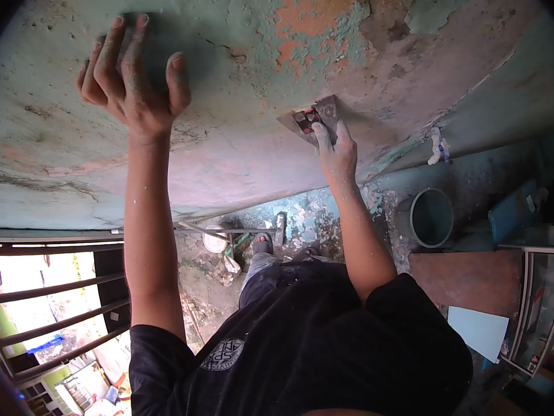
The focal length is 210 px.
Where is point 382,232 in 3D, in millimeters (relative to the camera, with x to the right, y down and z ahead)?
(739, 173, 1363)

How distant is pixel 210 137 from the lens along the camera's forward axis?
333mm

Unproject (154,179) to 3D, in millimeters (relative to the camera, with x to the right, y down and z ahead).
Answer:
(-143, -32, 216)

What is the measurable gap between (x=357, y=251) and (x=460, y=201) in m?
1.70

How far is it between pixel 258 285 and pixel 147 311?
1.207 feet

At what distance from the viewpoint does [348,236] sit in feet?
1.24

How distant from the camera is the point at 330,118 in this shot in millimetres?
310

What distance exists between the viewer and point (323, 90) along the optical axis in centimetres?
25.9

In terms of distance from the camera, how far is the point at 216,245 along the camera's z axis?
1.38 m

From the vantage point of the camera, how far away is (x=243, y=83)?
0.698 ft

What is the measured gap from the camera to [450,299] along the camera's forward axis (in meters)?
0.98

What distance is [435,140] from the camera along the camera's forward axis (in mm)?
450

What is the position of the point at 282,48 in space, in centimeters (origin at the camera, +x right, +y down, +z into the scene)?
(0.4, -15.7, 16.7)

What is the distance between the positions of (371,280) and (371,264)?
33 millimetres

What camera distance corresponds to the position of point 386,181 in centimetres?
136.9

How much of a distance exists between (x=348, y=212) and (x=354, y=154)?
100 millimetres
